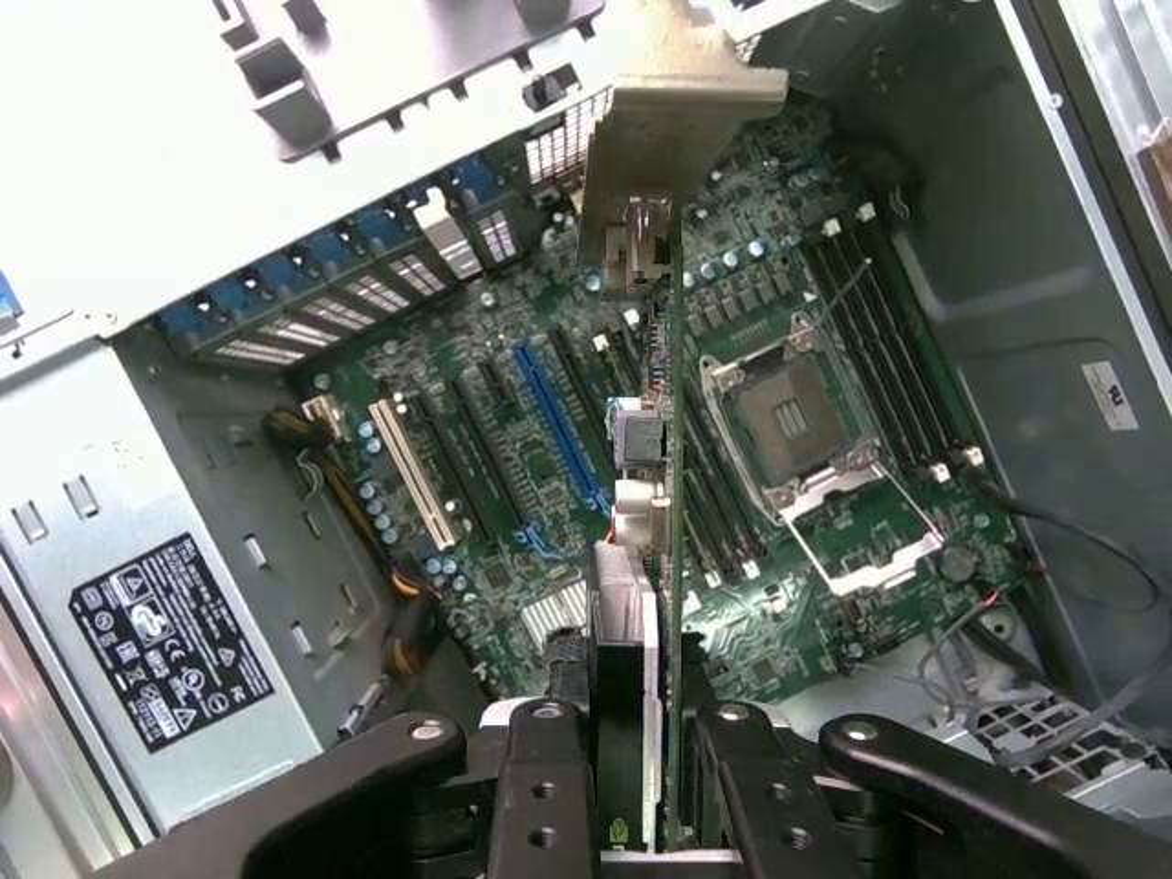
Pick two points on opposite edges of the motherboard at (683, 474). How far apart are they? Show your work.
Real size ≈ 29.2 cm
Endpoints: (549, 227), (800, 691)
Size in the image = √((800 − 549)² + (691 − 227)²) = 528 px
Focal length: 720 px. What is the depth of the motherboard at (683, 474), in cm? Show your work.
Depth = focal length × real size ÷ size in the image = 720 × 29.2 ÷ 528 = 39.8 cm
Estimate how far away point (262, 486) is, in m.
0.307
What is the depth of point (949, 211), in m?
0.339
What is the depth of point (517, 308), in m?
0.391
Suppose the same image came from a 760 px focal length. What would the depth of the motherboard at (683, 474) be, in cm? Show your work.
Depth = focal length × real size ÷ size in the image = 760 × 29.2 ÷ 528 = 42.0 cm
